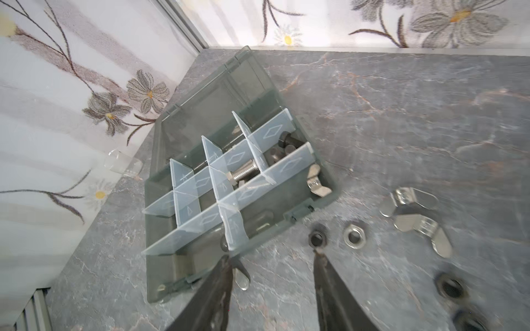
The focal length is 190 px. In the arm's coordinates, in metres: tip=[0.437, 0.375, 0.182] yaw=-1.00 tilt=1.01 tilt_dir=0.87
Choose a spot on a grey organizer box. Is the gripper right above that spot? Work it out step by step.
Grey organizer box: at (208, 218)
Where the gripper would land: (327, 263)
Offset right in the image ≈ -0.159 m
Offset up in the image ≈ 0.056 m
Image right, in the arm's axes = (cos(yaw), sin(yaw)) = (cos(-1.00), sin(-1.00)) = (0.540, -0.841)
Image up, in the arm's axes = (-sin(yaw), cos(yaw)) = (0.841, 0.540)
Move = offset right × image right + offset up × image up = -0.159 × (0.540, -0.841) + 0.056 × (0.841, 0.540) = (-0.039, 0.164) m
Goal = tip + move = (0.437, 0.375) + (-0.039, 0.164) = (0.398, 0.539) m
Length of the move = √((-0.039)² + 0.164²) = 0.169 m
Lined up (within 0.02 m)? 0.169 ≥ 0.02, so no
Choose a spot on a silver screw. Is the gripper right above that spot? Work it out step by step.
Silver screw: at (247, 169)
Where the gripper would land: (327, 263)
Offset right in the image ≈ -0.102 m
Offset up in the image ≈ 0.125 m
Image right, in the arm's axes = (cos(yaw), sin(yaw)) = (cos(-1.00), sin(-1.00)) = (0.540, -0.841)
Image up, in the arm's axes = (-sin(yaw), cos(yaw)) = (0.841, 0.540)
Move = offset right × image right + offset up × image up = -0.102 × (0.540, -0.841) + 0.125 × (0.841, 0.540) = (0.050, 0.153) m
Goal = tip + move = (0.437, 0.375) + (0.050, 0.153) = (0.487, 0.528) m
Length of the move = √(0.050² + 0.153²) = 0.161 m
Lined up (within 0.02 m)? 0.161 ≥ 0.02, so no
